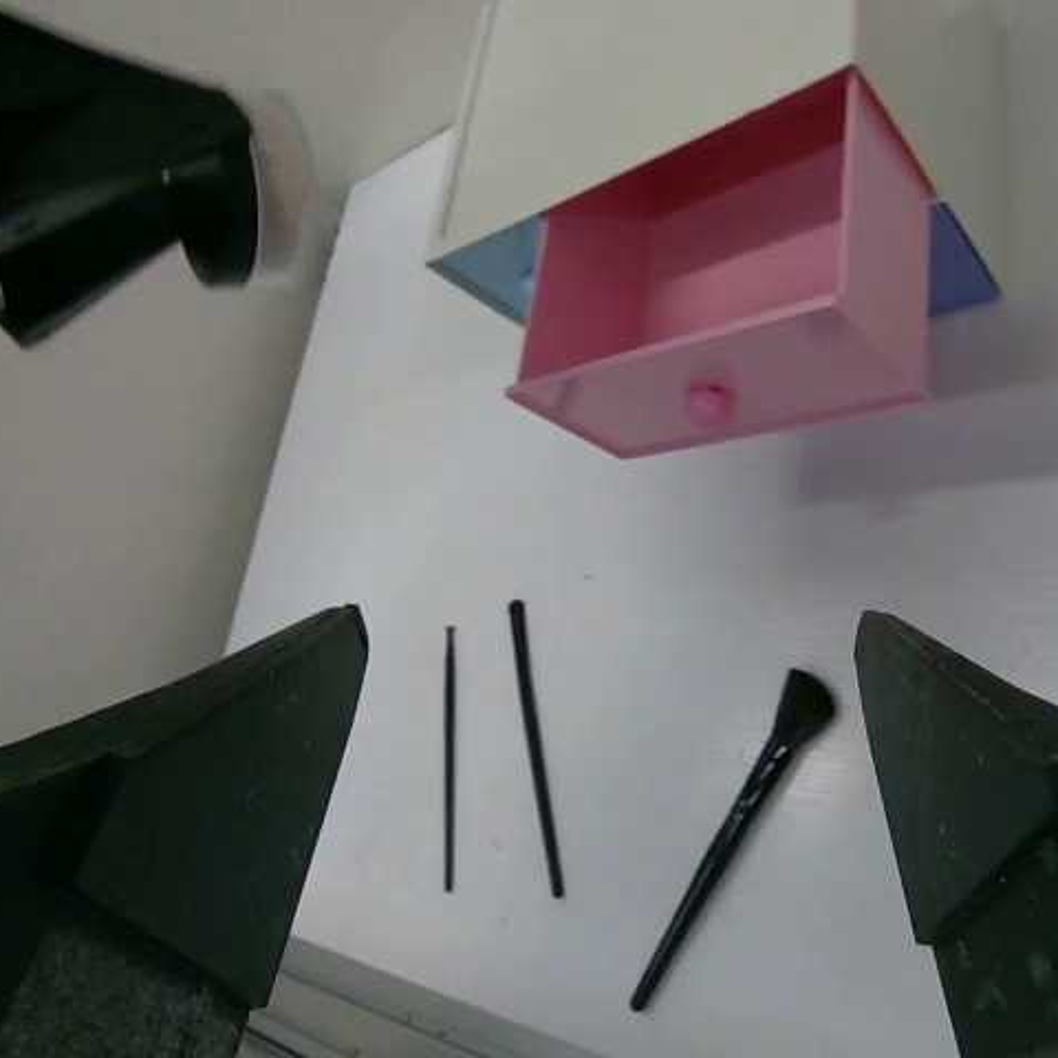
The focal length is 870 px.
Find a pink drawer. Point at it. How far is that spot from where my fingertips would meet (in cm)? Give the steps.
Where the fingertips would meet: at (604, 634), depth ≈ 14.9 cm
Pink drawer: at (735, 292), depth ≈ 38.1 cm
Ahead = object depth - fingertip depth = 38.1 - 14.9 = 23.2 cm
Right of the fingertips ≈ 4.8 cm
Down from the fingertips ≈ -12.1 cm
Total distance = sqrt(ahead^2 + right^2 + down^2) = sqrt(23.2^2 + 4.8^2 + (-12.1)^2) = 26.6 cm
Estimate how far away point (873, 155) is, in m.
0.29
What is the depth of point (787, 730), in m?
0.39
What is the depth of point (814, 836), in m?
0.37
